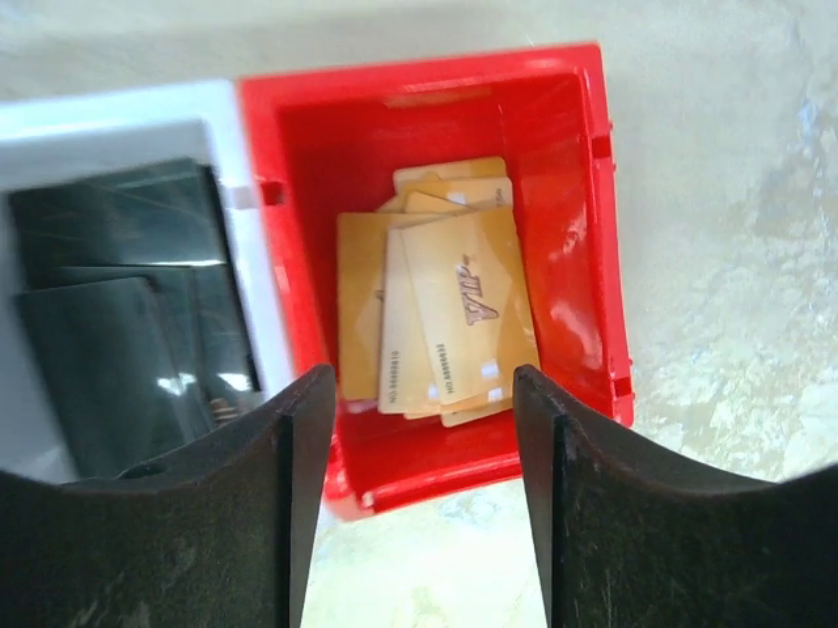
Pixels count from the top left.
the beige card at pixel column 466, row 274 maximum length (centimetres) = 8.5
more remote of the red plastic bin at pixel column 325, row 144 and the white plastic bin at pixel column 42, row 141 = red plastic bin
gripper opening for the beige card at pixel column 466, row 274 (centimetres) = 5.2
